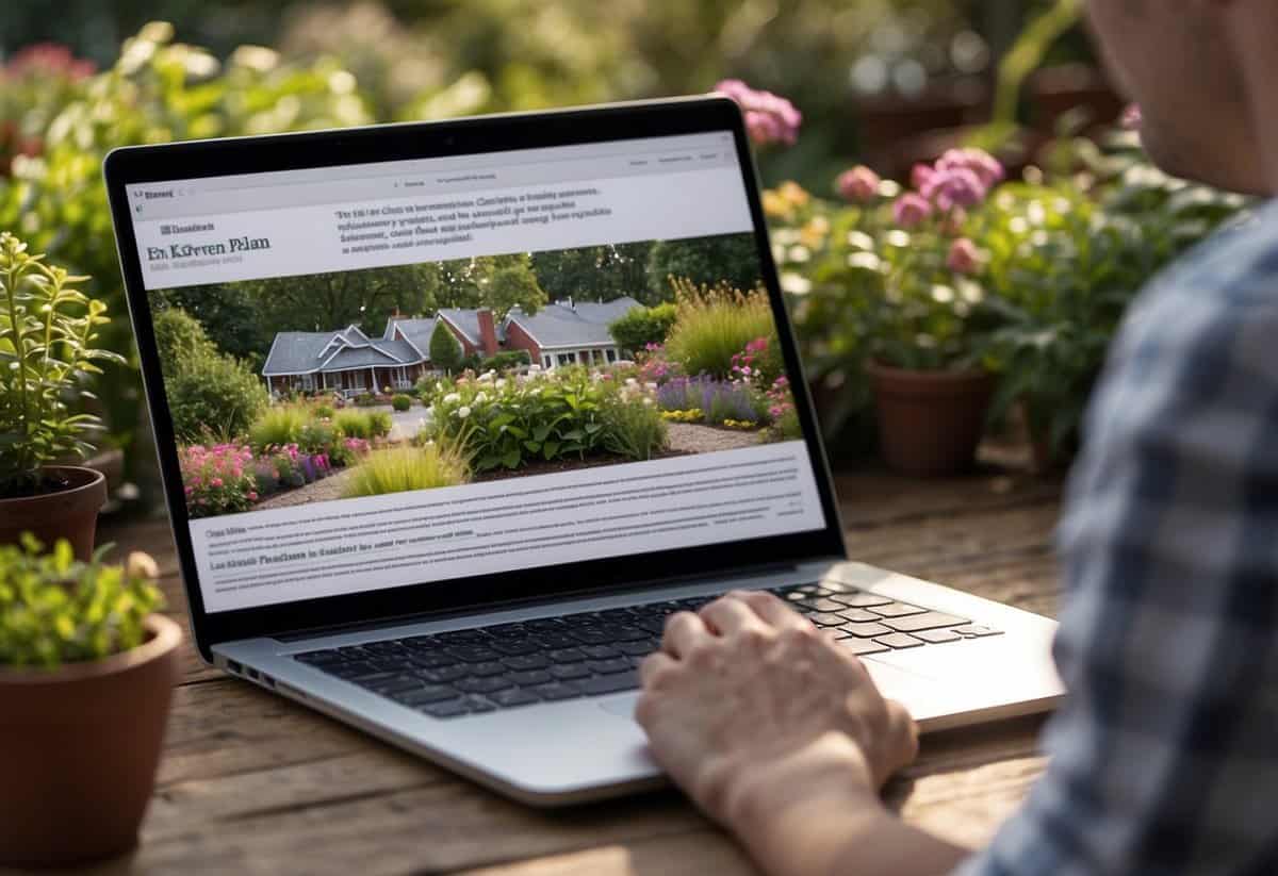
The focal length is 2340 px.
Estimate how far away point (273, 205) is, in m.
1.058
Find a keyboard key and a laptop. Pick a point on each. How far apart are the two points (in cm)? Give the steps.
Keyboard key: at (924, 622), depth ≈ 99.9 cm
Laptop: at (545, 441), depth ≈ 107.5 cm
Difference across the image ≈ 18.2 cm
Depth difference = 107.5 - 99.9 = 7.6 cm
Distance = √(difference across the image² + depth difference²) = √(18.2² + 7.6²) = 19.7 cm
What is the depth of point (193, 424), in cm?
102.4
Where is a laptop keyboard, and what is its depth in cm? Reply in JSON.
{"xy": [601, 647], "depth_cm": 96.7}
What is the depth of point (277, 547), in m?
1.022
